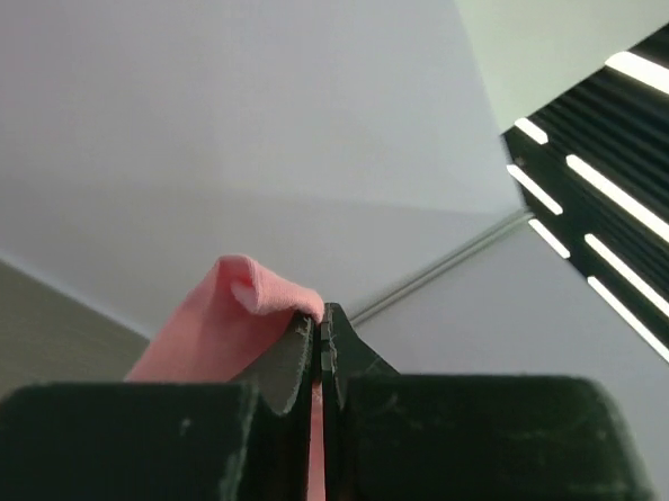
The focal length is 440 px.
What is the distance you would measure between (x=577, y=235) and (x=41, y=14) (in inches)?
152.34

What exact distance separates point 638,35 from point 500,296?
2.146 feet

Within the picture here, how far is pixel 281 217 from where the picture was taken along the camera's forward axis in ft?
3.094

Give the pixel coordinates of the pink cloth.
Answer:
[212, 332]

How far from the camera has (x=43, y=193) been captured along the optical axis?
2.480 feet

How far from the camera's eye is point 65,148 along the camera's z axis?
718 millimetres

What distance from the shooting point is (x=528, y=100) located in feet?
3.206

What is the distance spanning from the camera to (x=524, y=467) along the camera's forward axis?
0.030 meters

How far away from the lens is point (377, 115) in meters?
0.856

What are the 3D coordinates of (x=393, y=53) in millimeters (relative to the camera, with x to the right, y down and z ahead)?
(105, -349, 785)

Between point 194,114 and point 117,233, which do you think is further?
point 117,233

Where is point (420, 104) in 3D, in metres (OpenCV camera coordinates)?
(0.169, -0.287, 0.869)

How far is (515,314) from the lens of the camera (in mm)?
1086

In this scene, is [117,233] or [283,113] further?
[117,233]

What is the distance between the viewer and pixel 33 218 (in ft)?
2.560

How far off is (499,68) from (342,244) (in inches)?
19.71

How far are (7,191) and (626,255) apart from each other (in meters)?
3.765

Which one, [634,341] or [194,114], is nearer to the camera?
[194,114]
